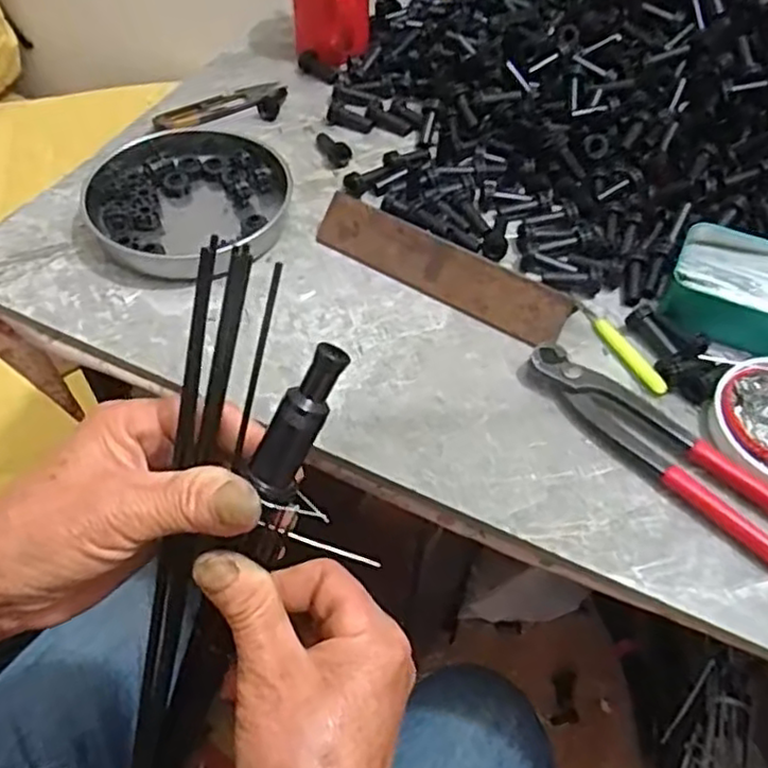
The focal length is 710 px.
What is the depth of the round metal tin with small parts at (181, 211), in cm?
49.6
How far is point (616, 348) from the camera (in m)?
0.435
